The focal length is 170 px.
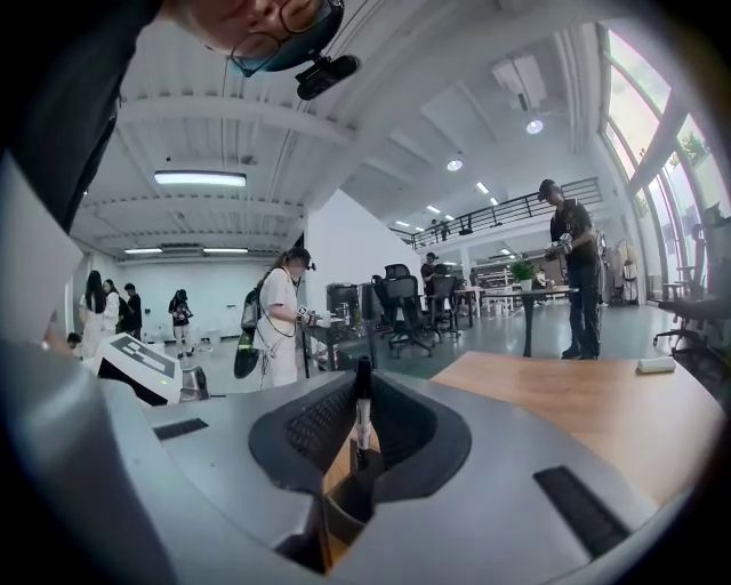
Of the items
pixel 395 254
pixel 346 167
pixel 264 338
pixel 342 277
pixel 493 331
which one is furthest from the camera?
pixel 395 254

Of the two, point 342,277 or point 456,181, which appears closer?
point 342,277

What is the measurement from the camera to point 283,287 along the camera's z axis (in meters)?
1.16

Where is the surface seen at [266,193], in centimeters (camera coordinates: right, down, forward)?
(-162.4, -158.1, 239.5)

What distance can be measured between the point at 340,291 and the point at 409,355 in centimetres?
162.1

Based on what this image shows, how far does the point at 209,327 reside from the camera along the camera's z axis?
3967 mm

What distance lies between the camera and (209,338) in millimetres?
3756

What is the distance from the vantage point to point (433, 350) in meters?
2.09

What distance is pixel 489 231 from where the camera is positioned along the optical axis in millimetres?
4597

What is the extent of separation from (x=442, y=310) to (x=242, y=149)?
131.52 inches

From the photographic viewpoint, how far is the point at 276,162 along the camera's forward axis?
179.5 cm

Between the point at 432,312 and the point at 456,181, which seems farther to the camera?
the point at 456,181

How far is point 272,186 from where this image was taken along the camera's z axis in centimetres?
226.2

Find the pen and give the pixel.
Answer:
(360, 411)

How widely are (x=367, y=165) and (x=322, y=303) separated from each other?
5139 mm

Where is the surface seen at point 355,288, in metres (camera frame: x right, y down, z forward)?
(-0.180, -0.023, 3.159)

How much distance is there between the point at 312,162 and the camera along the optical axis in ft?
6.30

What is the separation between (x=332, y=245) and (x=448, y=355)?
104.43 inches
